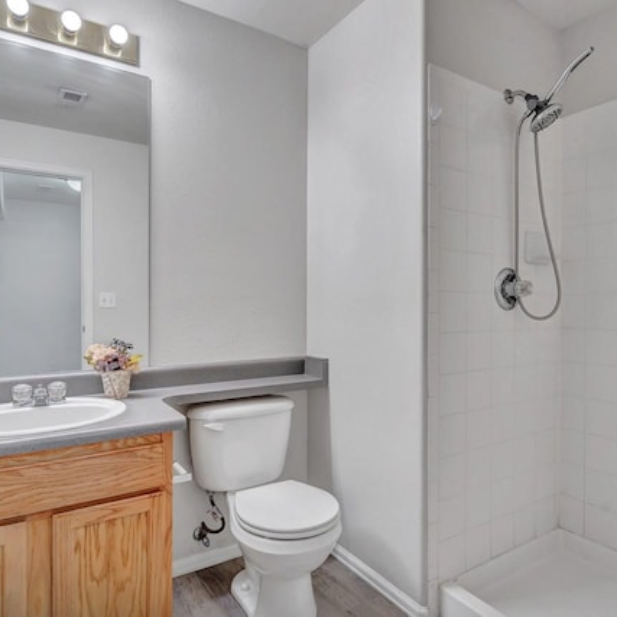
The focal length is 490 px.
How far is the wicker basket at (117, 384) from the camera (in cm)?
180.2
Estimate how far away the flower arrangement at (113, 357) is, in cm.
181.9
